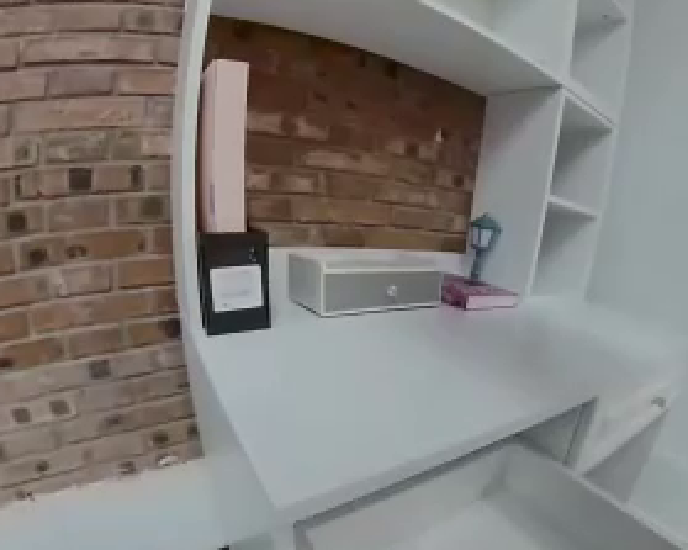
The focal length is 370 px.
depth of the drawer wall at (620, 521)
roughly 28 cm
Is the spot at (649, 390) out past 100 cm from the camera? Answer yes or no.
no
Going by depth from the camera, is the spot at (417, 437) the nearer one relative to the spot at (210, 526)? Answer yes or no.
yes
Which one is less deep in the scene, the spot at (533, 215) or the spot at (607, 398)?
the spot at (607, 398)
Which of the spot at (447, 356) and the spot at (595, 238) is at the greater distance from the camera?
the spot at (595, 238)
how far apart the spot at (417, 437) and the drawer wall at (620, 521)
roughly 30 cm
